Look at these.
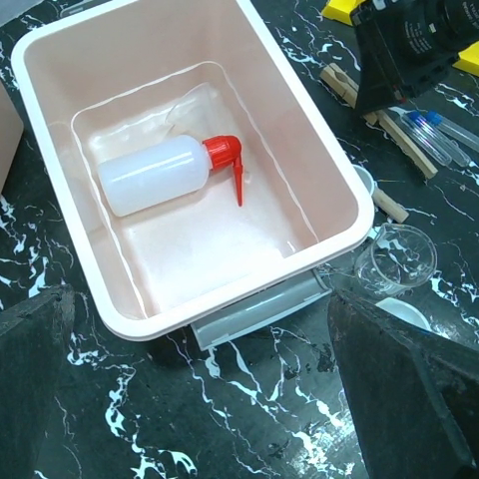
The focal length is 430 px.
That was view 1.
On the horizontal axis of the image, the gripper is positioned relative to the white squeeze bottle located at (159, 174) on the right.
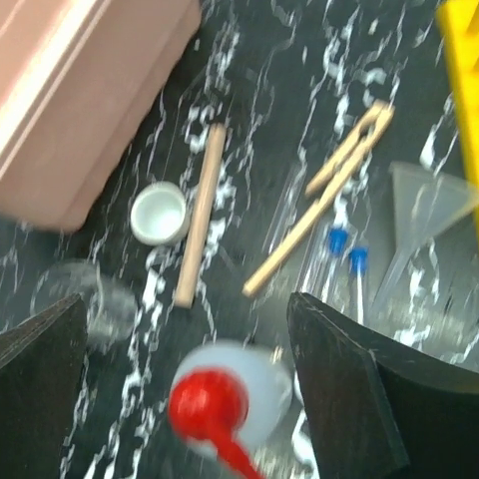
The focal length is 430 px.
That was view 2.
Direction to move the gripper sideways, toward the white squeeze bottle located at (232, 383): right.
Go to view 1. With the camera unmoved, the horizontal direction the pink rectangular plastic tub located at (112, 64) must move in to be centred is right.
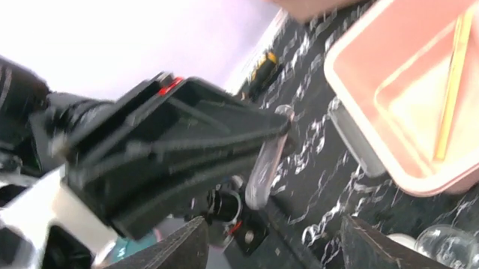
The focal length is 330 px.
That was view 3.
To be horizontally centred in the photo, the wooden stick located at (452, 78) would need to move left.
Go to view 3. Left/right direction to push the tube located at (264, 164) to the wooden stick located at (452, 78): right.
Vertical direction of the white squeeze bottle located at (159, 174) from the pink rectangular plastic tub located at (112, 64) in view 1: down
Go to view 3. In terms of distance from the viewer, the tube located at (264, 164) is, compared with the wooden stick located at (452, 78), closer.
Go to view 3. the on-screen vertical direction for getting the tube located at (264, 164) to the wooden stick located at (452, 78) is up
